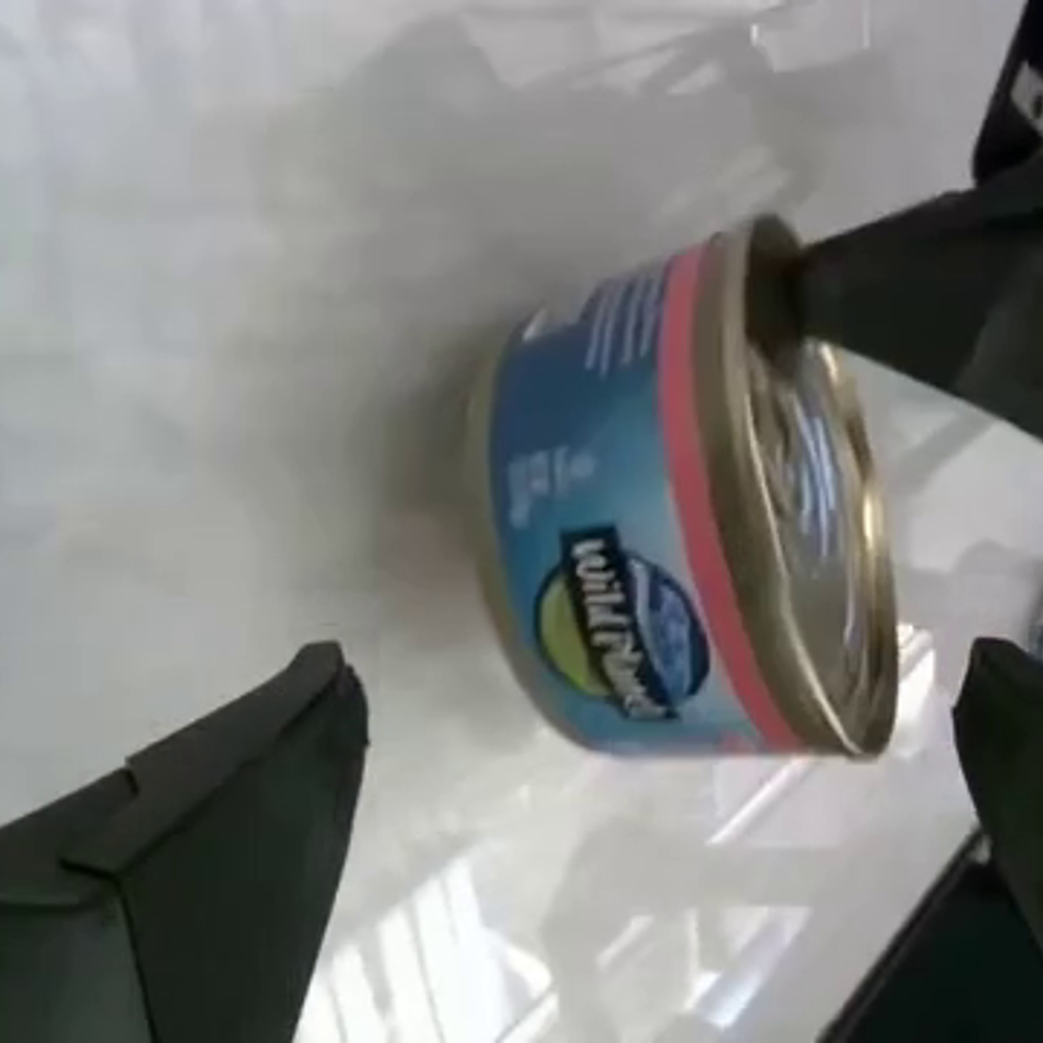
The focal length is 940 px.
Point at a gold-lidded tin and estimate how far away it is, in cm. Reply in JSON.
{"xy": [670, 462], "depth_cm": 12.4}
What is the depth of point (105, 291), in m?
0.116
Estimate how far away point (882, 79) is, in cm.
25.4
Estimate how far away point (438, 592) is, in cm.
16.6
